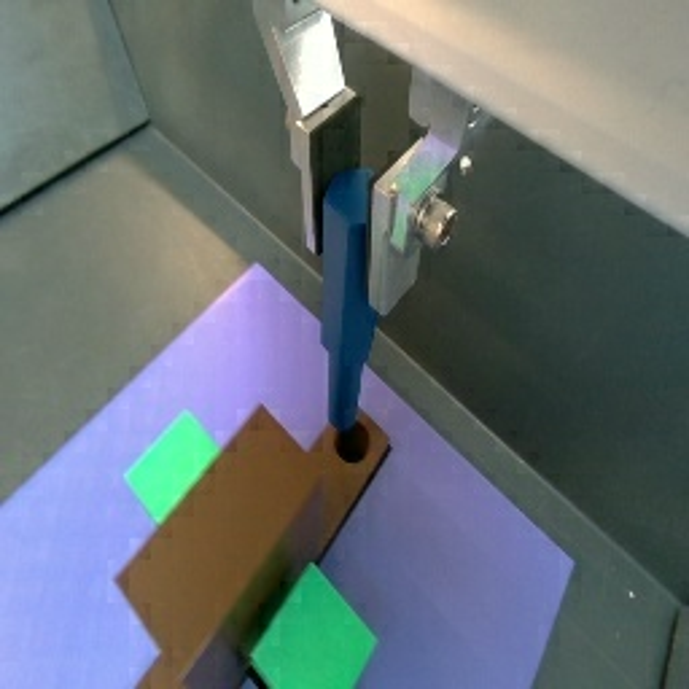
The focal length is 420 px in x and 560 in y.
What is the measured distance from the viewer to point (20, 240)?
1.160 feet

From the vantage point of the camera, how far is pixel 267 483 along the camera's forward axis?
0.448 feet

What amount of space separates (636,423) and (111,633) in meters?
0.287

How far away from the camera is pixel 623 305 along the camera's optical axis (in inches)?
9.02

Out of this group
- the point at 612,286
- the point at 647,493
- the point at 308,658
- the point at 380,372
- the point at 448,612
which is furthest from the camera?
the point at 380,372

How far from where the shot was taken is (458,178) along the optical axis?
263mm

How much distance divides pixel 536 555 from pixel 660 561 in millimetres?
111

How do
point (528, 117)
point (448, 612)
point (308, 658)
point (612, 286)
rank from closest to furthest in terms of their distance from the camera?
point (528, 117) < point (308, 658) < point (448, 612) < point (612, 286)

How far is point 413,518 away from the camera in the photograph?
8.52 inches

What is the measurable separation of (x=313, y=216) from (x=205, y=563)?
8.9 centimetres

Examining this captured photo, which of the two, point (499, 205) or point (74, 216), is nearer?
point (499, 205)

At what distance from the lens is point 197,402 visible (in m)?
0.237

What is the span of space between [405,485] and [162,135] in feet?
1.220

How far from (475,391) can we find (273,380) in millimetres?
148

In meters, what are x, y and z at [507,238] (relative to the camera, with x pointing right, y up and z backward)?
(0.105, 0.049, -0.257)

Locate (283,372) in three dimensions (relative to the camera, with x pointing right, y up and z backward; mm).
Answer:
(-31, -13, -250)

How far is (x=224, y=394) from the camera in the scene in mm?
241

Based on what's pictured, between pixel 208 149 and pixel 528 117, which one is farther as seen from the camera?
pixel 208 149

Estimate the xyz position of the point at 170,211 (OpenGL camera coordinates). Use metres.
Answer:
(-0.152, 0.091, -0.384)

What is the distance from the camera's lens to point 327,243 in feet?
0.465

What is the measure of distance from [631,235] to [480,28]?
0.197m

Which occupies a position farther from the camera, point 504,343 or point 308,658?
point 504,343

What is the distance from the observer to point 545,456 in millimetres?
284
